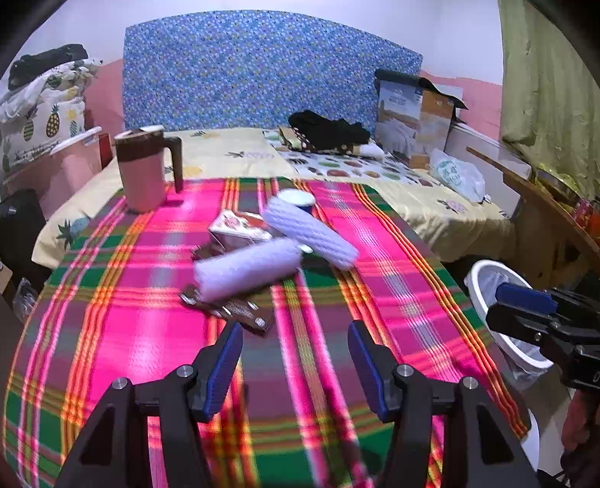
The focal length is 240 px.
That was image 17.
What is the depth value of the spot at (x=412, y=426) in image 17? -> Roughly 4.5 centimeters
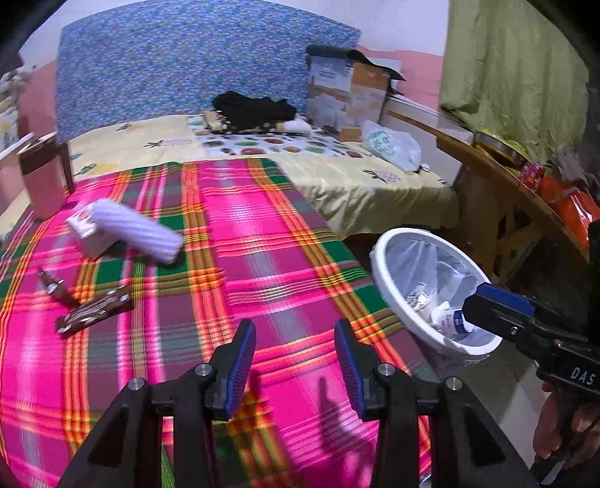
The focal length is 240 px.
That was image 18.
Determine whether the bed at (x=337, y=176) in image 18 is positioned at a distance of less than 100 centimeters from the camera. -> Yes
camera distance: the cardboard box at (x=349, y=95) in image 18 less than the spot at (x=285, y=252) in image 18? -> No
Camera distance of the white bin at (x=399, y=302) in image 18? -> Roughly 22.9 centimeters
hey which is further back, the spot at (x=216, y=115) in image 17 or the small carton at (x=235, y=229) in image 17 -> The spot at (x=216, y=115) in image 17
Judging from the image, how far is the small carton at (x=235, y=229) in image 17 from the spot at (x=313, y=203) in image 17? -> Roughly 9.6 centimeters
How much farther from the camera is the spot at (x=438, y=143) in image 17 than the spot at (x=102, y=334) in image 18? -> 100.5 centimeters
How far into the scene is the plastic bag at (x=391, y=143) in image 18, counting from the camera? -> Roughly 101.2 centimeters
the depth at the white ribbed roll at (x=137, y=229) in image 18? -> Roughly 18.8 centimeters
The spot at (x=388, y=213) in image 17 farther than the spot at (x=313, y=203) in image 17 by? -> Roughly 14.1 centimeters
